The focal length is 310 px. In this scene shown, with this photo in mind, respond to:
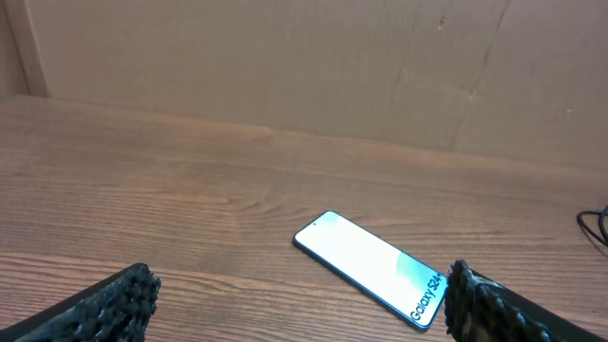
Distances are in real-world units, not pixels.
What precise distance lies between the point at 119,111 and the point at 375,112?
493 mm

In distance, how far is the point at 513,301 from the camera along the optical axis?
7.0 cm

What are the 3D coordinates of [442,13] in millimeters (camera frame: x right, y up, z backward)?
(232, 267, -518)

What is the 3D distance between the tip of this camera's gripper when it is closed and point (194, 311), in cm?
20.6

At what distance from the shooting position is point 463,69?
56.1 centimetres

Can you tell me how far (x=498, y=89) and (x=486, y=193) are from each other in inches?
8.56

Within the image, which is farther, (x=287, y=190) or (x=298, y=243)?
(x=287, y=190)

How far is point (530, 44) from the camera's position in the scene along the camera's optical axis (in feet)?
1.767

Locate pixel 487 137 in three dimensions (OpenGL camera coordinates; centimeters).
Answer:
(37.1, 7.0, -62.3)

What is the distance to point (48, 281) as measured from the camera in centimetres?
26.5

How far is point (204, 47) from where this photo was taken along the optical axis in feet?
1.804

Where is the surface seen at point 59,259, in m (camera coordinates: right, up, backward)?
(-0.230, -0.082, -0.286)

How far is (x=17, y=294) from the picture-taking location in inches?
9.95

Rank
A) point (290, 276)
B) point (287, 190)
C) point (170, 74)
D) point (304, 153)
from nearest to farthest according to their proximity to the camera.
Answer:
point (290, 276) → point (287, 190) → point (304, 153) → point (170, 74)

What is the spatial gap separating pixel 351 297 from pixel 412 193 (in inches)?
9.05

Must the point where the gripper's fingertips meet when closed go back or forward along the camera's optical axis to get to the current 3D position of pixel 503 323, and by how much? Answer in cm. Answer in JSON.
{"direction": "back", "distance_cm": 2.4}

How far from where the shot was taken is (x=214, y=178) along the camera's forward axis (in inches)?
17.11

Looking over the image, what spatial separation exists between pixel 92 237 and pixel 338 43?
0.464 meters

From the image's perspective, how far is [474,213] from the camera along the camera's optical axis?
17.36 inches

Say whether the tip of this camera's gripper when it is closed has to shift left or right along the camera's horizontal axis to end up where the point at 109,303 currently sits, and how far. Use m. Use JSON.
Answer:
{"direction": "left", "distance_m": 0.047}

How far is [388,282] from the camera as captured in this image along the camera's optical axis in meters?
0.301

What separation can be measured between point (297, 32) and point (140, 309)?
20.85 inches

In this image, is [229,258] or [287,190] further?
[287,190]

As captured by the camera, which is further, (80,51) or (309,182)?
(80,51)

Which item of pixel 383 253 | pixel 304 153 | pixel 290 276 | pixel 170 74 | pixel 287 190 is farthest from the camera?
pixel 170 74

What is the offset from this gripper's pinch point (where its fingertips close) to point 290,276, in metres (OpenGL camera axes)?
(-0.014, -0.070, -0.208)

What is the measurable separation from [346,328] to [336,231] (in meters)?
0.112
